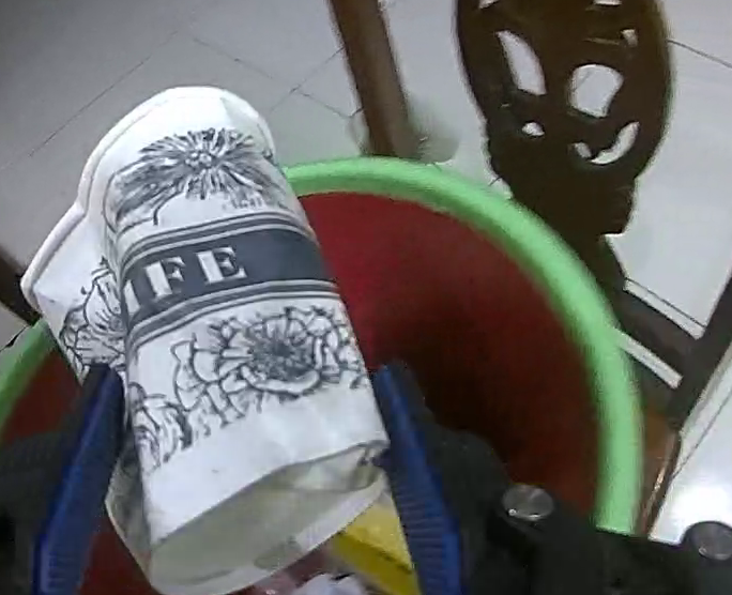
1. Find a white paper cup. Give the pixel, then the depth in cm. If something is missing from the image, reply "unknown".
[220, 334], 10.4 centimeters
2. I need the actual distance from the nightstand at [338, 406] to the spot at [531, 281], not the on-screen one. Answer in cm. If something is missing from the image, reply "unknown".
unknown
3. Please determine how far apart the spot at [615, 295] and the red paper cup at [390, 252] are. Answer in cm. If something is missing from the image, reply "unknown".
unknown
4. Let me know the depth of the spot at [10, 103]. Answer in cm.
196.2
